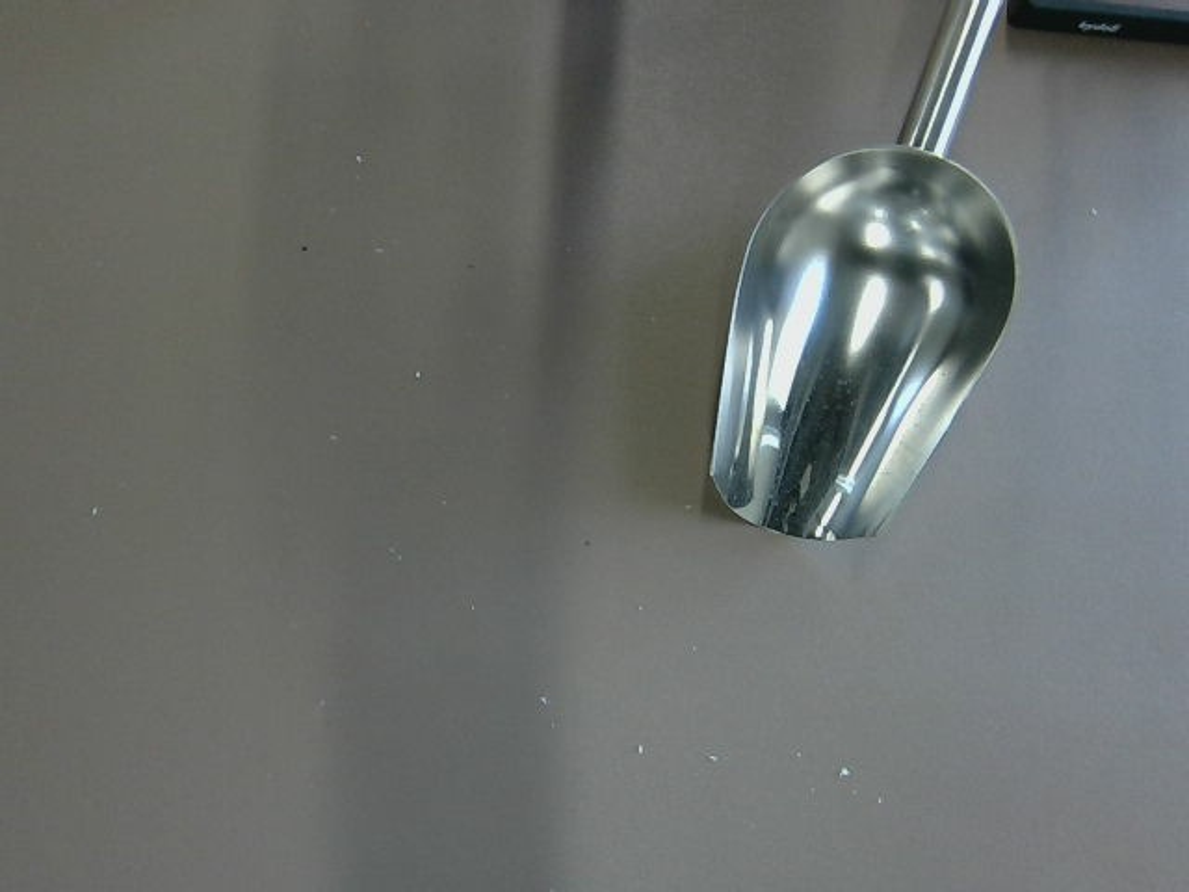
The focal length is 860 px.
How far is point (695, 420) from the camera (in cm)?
34.7
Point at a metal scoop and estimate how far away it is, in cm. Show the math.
Position in the image: (877, 279)
Opposite edges: (755, 232), (1011, 296)
Apparent span = sqrt((1011 - 755)**2 + (296 - 232)**2) = 264 px
Physical span ~ 9.3 cm
Depth = focal length * physical span / apparent span = 860 * 9.3 / 264 = 30.3 cm
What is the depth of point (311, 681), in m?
0.345
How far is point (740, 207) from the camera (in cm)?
35.1
